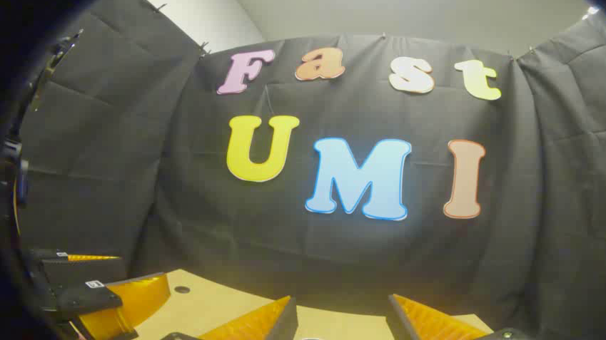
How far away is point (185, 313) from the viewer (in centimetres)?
44.0

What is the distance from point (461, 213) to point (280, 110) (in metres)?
0.867

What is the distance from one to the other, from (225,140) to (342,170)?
56.9 cm

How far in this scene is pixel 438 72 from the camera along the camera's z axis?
33.03 inches

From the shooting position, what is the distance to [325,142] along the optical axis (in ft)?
2.866

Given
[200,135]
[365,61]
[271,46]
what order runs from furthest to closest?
[271,46]
[200,135]
[365,61]

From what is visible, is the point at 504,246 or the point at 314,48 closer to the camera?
the point at 504,246

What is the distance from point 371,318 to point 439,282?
0.945ft

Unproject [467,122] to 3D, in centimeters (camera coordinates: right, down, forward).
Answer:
(63.5, -23.8, 71.8)

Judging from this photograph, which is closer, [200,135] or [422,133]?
[422,133]

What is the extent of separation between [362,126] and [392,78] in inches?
12.75

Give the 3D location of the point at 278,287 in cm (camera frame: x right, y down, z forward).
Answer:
(-11.3, 49.8, 76.1)

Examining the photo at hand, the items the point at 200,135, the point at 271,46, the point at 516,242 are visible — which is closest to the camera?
the point at 516,242

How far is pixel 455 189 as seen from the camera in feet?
2.117

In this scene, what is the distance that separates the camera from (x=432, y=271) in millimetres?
613

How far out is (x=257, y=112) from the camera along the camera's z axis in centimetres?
102.8

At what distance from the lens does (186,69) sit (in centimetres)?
116.8

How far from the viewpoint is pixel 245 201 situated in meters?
0.908

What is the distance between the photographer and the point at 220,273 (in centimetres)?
84.6

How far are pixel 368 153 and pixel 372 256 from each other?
41.5 cm

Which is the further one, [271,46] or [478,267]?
[271,46]

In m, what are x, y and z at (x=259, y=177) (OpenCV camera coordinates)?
(-0.179, 0.030, 0.925)

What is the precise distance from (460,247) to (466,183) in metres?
0.258
